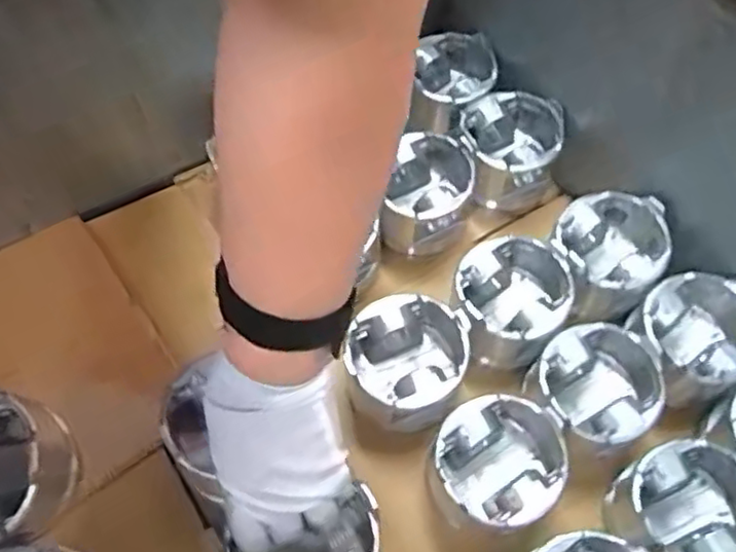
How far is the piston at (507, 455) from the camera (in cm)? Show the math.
Edges: (501, 393), (501, 535)
Real size ~ 11.2 cm
Size in the image = 535 - 393 = 142 px
Focal length ~ 680 px
Depth = focal length * real size / size in the image = 680 * 11.2 / 142 = 53.6 cm
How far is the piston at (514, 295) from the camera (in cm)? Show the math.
Edges: (514, 236), (514, 370)
Real size ~ 11.8 cm
Size in the image = 370 - 236 = 134 px
Depth = focal length * real size / size in the image = 680 * 11.8 / 134 = 59.9 cm
